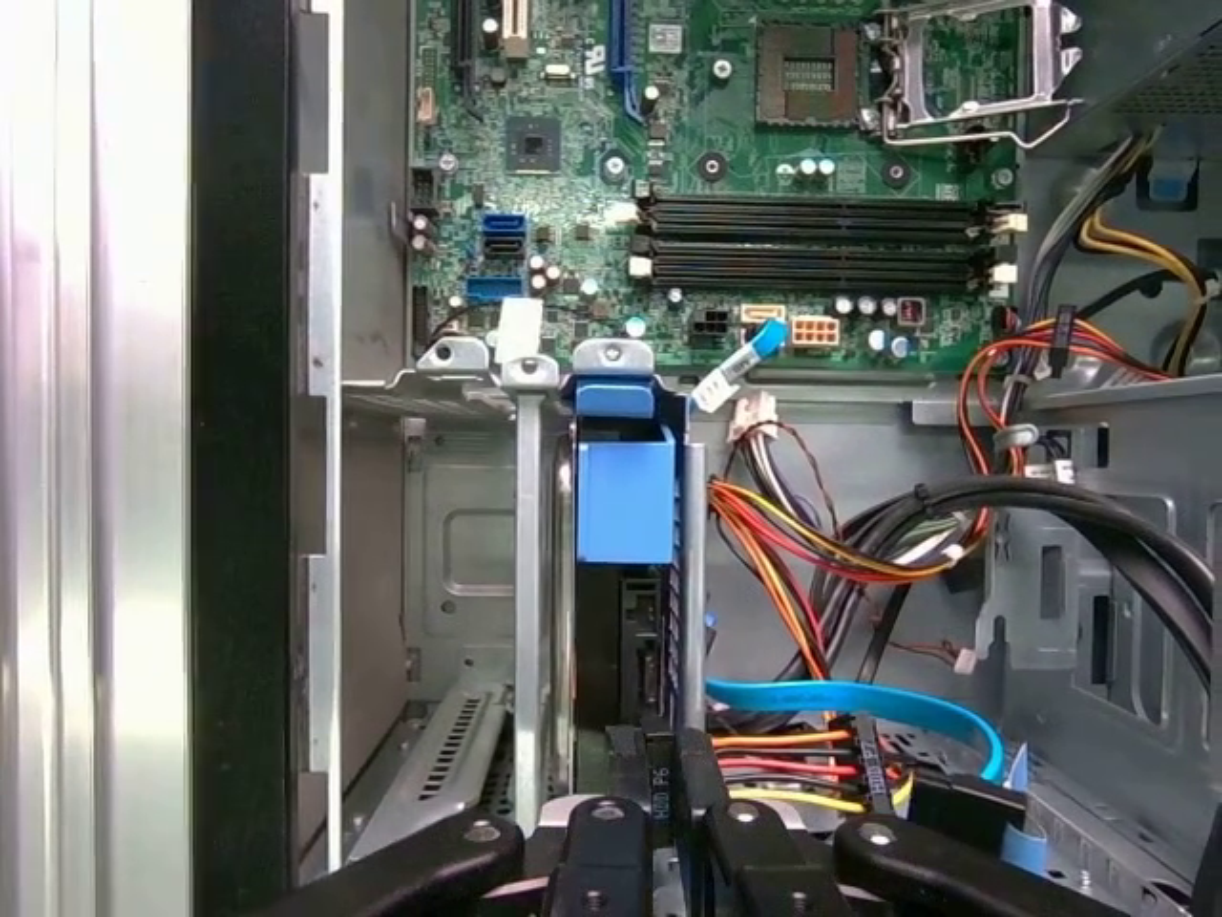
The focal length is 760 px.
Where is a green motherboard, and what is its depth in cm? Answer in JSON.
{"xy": [646, 167], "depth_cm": 30.3}
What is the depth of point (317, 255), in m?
0.15
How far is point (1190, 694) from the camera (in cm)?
21.5
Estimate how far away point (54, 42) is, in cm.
30.9
